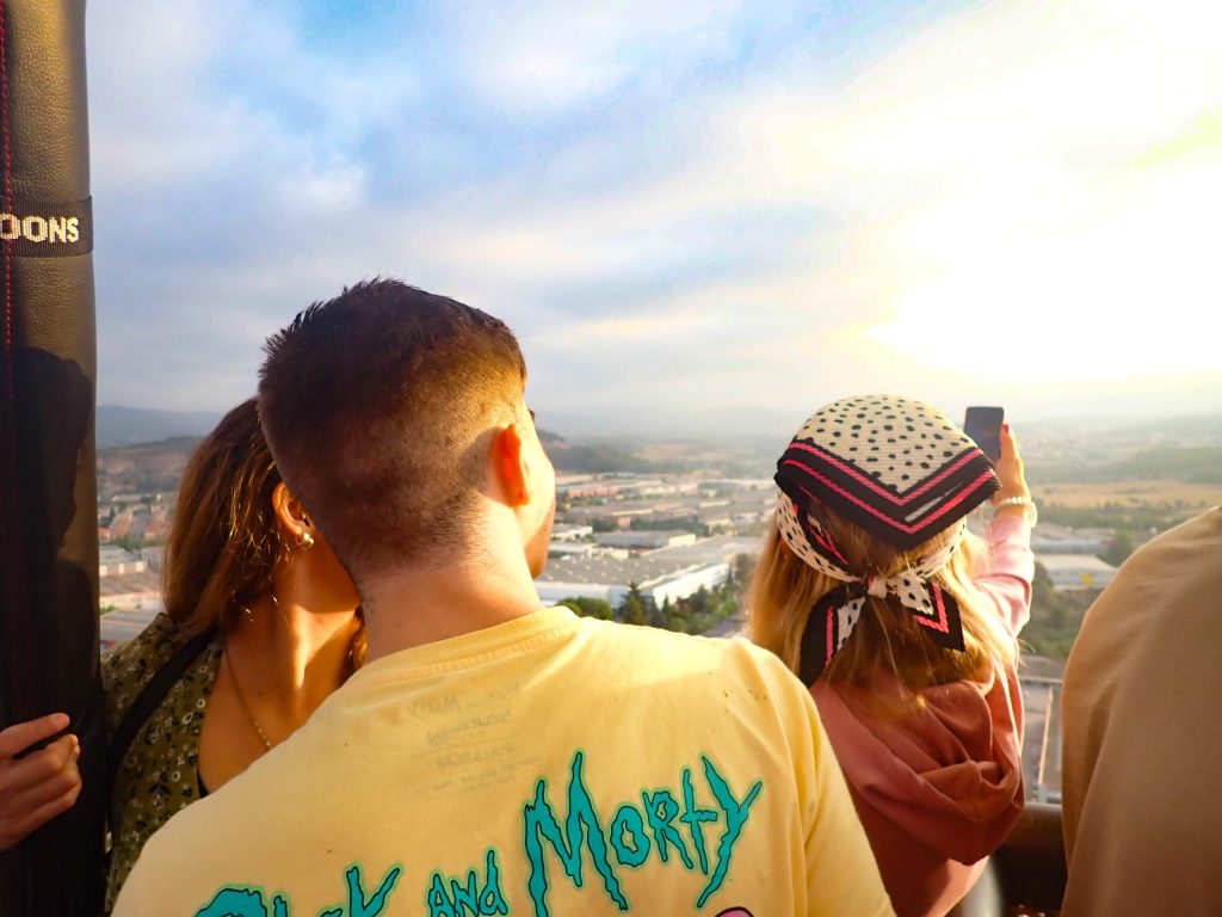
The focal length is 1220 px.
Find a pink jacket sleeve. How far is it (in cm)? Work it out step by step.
Pixel: (1010, 570)
Edge pixels: (1007, 516), (1016, 635)
Apparent size = √((1016 - 1007)² + (635 - 516)²) = 119 px
True size ≈ 12.7 cm
Depth = focal length · true size / apparent size = 1220 · 12.7 / 119 = 130.2 cm
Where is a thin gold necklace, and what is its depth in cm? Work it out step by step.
Pixel: (244, 701)
Edge pixels: (224, 647), (269, 751)
Apparent size = √((269 - 224)² + (751 - 647)²) = 113 px
True size ≈ 10.5 cm
Depth = focal length · true size / apparent size = 1220 · 10.5 / 113 = 113.4 cm
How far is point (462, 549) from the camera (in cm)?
80.4
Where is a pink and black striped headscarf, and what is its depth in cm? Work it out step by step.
Pixel: (886, 503)
Edge pixels: (813, 681), (899, 398)
Apparent size = √((899 - 813)² + (681 - 398)²) = 296 px
True size ≈ 25.6 cm
Depth = focal length · true size / apparent size = 1220 · 25.6 / 296 = 105.5 cm
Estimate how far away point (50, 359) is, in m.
0.897
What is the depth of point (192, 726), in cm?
107.9
